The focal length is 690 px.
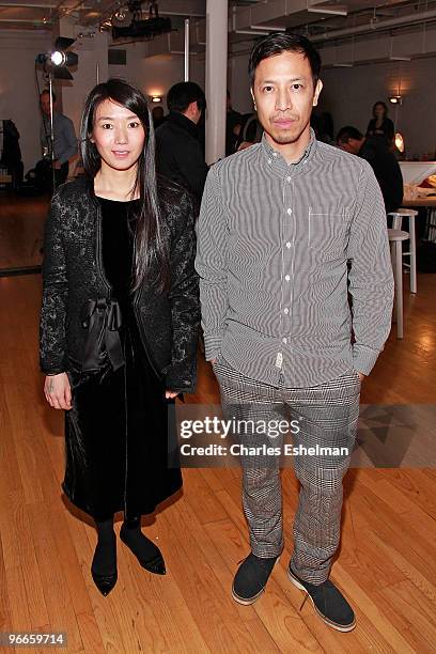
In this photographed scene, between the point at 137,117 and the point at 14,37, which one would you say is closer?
the point at 137,117

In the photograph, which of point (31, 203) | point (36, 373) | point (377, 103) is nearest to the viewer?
point (36, 373)

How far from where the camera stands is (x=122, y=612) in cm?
215

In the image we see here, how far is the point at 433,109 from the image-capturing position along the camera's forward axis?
13156 millimetres

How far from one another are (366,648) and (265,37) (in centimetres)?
170

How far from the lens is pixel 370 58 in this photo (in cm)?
1338

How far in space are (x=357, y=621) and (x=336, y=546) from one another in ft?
0.92

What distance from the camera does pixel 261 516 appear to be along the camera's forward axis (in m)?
2.09

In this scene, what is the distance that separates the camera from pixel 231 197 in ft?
5.94

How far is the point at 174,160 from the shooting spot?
12.8 ft

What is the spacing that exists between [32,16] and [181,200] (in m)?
10.8

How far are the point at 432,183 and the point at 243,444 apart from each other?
5373 millimetres

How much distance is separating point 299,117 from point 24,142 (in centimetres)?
1032

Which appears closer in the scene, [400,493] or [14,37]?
[400,493]

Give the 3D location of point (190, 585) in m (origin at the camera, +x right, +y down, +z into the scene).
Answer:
(-0.09, 0.86, 2.29)

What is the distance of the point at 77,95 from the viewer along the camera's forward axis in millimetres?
6922

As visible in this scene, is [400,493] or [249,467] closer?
[249,467]

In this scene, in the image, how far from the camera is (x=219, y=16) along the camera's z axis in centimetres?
626

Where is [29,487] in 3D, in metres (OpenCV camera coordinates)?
(-0.79, 0.68, 2.90)

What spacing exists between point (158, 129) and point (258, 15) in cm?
741

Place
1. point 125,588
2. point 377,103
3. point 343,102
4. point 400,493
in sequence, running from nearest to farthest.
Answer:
point 125,588 → point 400,493 → point 377,103 → point 343,102

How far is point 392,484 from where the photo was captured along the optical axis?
2.94m

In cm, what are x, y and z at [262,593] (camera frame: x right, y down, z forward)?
(14, 86, 223)
